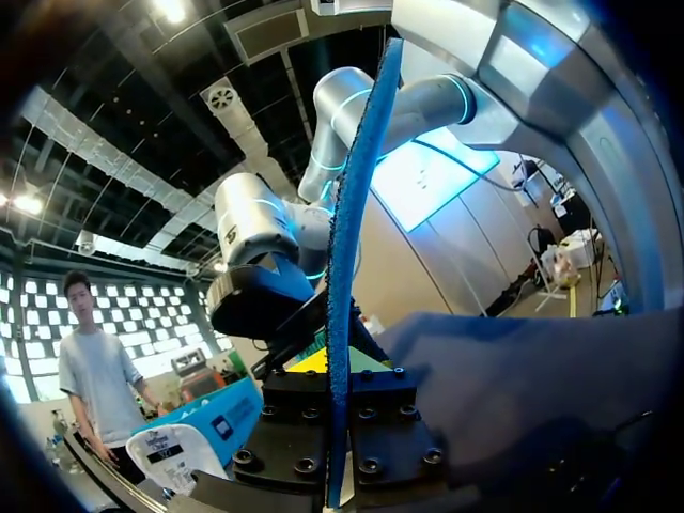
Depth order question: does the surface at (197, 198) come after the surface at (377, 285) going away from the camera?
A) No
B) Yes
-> B
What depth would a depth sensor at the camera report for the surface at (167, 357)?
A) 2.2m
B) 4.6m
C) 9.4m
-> B
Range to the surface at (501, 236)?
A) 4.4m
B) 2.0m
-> B
